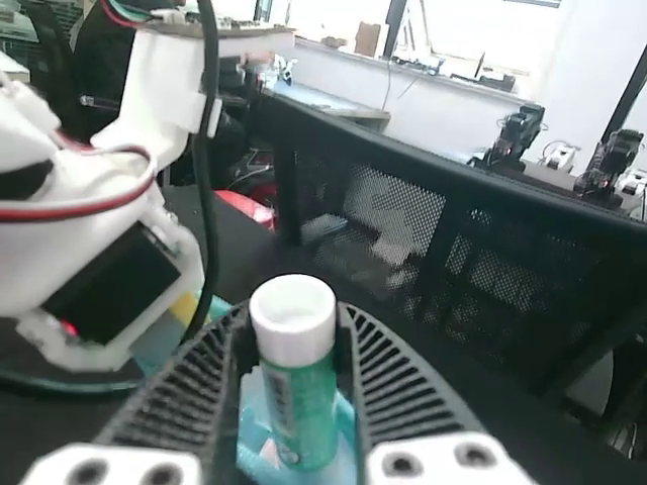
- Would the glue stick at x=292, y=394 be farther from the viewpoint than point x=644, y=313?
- no
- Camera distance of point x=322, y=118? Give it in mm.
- 504 mm, roughly.
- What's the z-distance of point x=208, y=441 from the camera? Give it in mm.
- About 80 mm.
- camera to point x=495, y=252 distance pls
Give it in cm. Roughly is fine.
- I'd say 47 cm.
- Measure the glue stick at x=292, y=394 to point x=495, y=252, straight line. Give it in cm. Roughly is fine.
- Roughly 39 cm.
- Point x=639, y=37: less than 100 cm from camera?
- no
